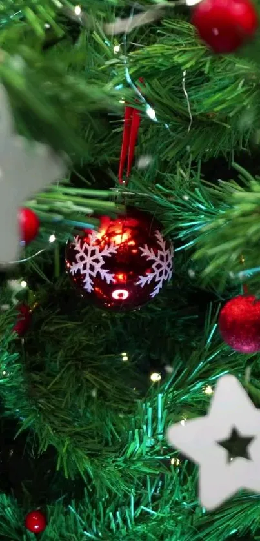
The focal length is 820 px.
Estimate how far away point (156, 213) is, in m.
0.559
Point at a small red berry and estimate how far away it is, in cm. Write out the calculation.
Location: (28, 224)
Opposite edges: (26, 208), (30, 242)
Apparent size = sqrt((30 - 26)**2 + (242 - 208)**2) = 34 px
Real size ~ 1.5 cm
Distance = focal length * real size / apparent size = 820 * 1.5 / 34 = 36.2 cm
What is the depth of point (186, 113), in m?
0.532
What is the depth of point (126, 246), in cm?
53.8
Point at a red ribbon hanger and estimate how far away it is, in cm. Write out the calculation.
Location: (128, 140)
Opposite edges: (122, 183), (140, 77)
Apparent size = sqrt((140 - 122)**2 + (183 - 77)**2) = 108 px
Real size ~ 7.0 cm
Distance = focal length * real size / apparent size = 820 * 7.0 / 108 = 53.1 cm
